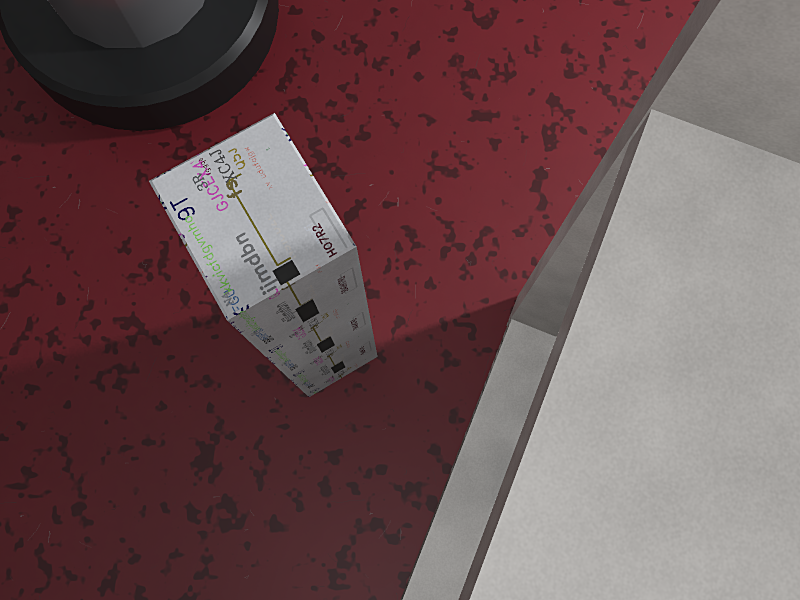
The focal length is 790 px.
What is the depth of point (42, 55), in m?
0.40
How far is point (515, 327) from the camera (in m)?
0.38
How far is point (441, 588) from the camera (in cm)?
35.6
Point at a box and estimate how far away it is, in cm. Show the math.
Location: (273, 253)
Endpoints: (214, 297), (342, 225)
Span in the image = sqrt((342 - 214)**2 + (297 - 225)**2) = 147 px
Actual span ~ 3.9 cm
Depth = focal length * actual span / span in the image = 790 * 3.9 / 147 = 21.0 cm
